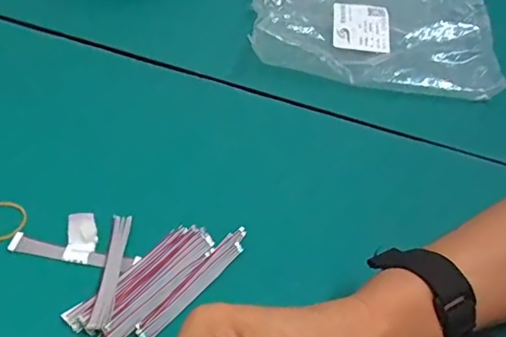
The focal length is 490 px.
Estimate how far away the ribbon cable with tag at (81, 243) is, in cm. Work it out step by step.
Edge pixels: (13, 234), (140, 257)
True size: about 8.8 cm
Apparent size = sqrt((140 - 13)^2 + (257 - 234)^2) = 129 px
Distance from the camera = focal length * true size / apparent size = 490 * 8.8 / 129 = 33.4 cm
